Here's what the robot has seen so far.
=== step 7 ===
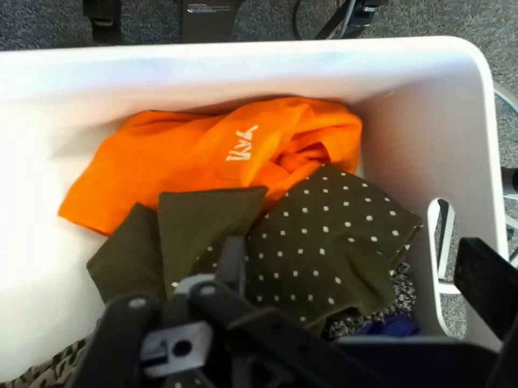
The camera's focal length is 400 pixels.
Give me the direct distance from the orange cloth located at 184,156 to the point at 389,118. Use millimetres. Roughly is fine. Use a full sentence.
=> From the orange cloth located at 184,156 to the point at 389,118 it is 161 mm.
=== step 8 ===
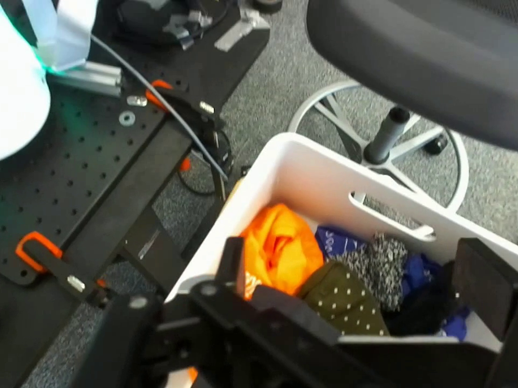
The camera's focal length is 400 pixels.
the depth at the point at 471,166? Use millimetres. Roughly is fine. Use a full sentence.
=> The point at 471,166 has a depth from the camera of 1358 mm.
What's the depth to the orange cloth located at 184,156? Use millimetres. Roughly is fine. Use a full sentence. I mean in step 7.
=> The estimated depth of the orange cloth located at 184,156 from the camera is 284 mm.
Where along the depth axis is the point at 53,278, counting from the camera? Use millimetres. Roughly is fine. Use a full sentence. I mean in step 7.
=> Measured from the camera, the point at 53,278 is 325 mm away.
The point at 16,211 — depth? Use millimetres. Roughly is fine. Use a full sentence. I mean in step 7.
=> The camera sees the point at 16,211 at a depth of 322 mm.
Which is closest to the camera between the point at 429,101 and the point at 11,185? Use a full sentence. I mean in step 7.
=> Comparing how far the point at 429,101 and the point at 11,185 are from the camera, the nearer is the point at 429,101.
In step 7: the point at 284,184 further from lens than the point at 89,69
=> yep
